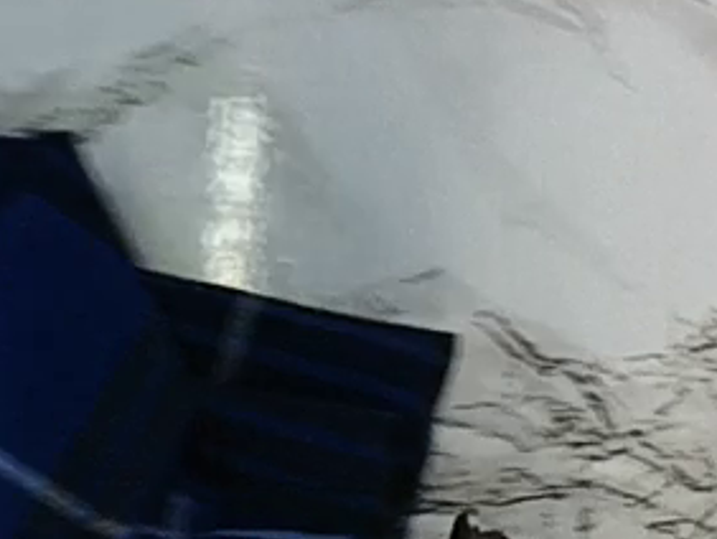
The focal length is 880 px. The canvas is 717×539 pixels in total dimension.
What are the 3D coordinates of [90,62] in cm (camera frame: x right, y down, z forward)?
(-6.2, -4.8, 19.3)

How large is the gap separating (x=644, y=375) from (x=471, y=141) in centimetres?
6.8

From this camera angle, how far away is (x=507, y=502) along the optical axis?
19.0cm

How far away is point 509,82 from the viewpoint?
20.3 cm

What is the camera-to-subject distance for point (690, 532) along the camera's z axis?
0.193 m

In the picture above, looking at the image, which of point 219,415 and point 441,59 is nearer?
point 219,415

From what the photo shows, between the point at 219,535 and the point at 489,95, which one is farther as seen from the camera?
the point at 489,95

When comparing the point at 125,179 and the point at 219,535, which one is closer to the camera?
the point at 219,535

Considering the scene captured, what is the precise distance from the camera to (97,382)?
0.464ft

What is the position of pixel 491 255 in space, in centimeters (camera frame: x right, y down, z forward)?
(3.0, -0.3, 19.7)

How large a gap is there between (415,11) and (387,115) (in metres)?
0.027

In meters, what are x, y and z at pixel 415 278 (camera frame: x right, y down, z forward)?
(0.013, 0.002, 0.194)

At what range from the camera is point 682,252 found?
0.663 feet

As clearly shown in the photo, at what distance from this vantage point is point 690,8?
212mm

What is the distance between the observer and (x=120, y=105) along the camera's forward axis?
0.193 m

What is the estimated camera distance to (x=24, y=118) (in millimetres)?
190

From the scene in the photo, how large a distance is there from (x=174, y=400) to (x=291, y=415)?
0.81 inches

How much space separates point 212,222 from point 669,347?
110 millimetres

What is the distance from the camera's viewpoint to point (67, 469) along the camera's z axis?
13.6 centimetres

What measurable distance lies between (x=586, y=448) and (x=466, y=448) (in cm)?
2.8

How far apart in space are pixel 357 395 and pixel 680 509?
0.299ft
